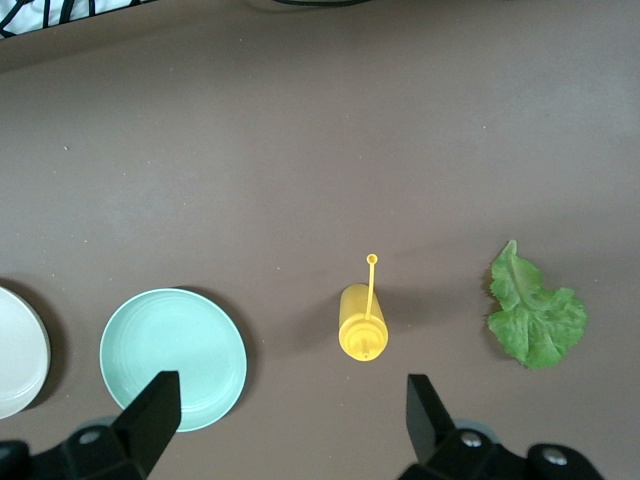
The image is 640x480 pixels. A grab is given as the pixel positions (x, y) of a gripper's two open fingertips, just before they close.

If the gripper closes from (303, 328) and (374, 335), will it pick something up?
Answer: No

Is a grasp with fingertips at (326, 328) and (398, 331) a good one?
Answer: Yes

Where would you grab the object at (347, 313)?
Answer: [[340, 303], [397, 341]]

